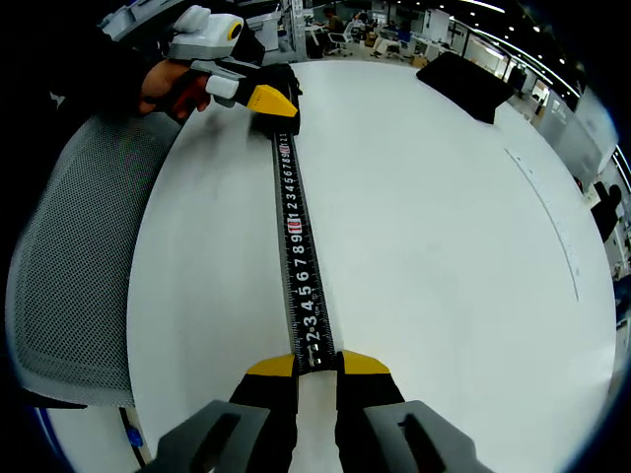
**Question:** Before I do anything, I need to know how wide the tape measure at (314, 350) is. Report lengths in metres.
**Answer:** Just about 0.024 m.

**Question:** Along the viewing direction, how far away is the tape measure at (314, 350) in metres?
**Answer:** About 0.107 m.

